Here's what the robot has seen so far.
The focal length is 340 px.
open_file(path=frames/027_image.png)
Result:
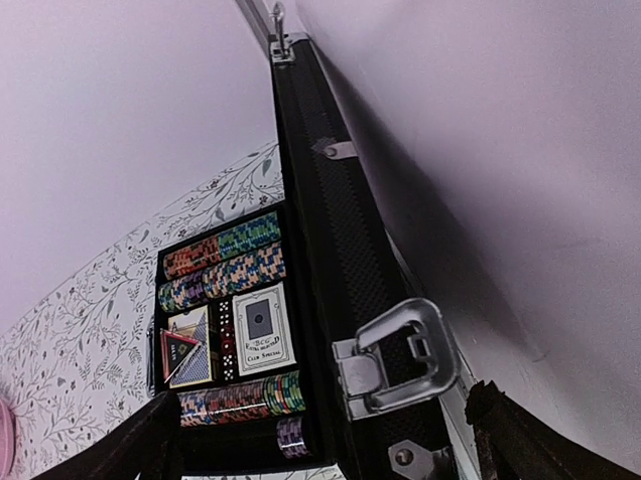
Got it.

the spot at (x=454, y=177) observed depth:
12.4 cm
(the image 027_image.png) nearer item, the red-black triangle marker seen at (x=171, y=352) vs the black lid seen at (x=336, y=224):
the black lid
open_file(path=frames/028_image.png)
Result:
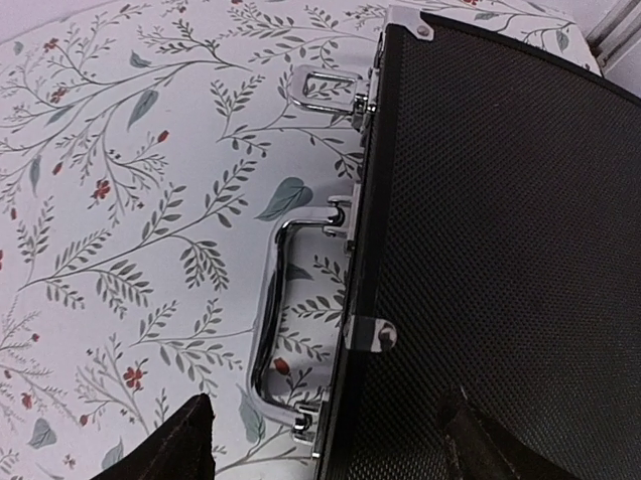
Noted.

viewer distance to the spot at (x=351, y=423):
10.1 cm
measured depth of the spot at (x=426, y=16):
13.5 cm
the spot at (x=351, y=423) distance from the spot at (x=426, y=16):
17.5 cm
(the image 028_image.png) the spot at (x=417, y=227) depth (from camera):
11.5 cm
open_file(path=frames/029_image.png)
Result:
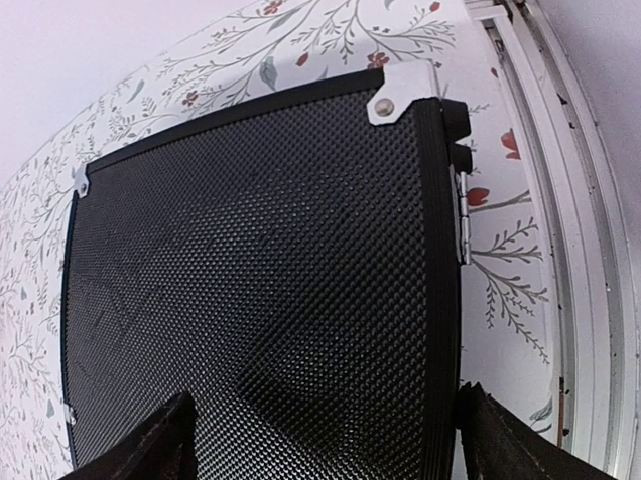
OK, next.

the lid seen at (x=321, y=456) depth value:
6.4 cm
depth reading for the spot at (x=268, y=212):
10.4 cm
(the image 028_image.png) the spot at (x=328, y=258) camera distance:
17.5 cm
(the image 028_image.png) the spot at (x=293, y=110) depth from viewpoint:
19.2 cm
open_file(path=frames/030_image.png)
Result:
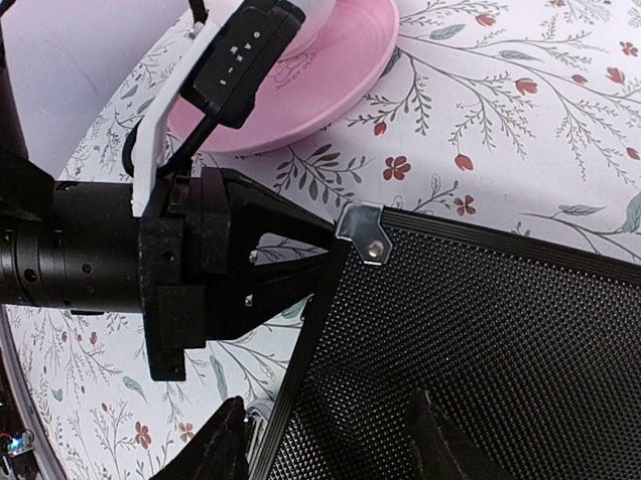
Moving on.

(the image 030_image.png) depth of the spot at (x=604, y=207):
13.7 cm
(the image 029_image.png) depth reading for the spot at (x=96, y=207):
15.0 cm
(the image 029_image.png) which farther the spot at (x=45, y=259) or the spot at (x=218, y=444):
the spot at (x=45, y=259)
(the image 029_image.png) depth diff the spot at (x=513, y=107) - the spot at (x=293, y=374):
4.9 cm
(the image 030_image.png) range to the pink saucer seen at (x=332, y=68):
22.2 cm
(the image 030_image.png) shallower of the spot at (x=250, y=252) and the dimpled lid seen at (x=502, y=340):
the dimpled lid seen at (x=502, y=340)
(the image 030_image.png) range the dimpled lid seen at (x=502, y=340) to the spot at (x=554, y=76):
18.1 cm
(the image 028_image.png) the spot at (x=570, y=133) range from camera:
12.8 cm
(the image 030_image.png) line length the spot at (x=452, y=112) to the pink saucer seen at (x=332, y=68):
9.1 cm
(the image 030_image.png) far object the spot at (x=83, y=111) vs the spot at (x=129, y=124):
the spot at (x=83, y=111)
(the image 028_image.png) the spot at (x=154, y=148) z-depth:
18.6 cm
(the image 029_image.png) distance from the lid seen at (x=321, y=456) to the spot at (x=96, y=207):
15.7 cm
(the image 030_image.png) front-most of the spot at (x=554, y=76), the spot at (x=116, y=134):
the spot at (x=554, y=76)
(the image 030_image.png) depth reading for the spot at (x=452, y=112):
18.5 cm
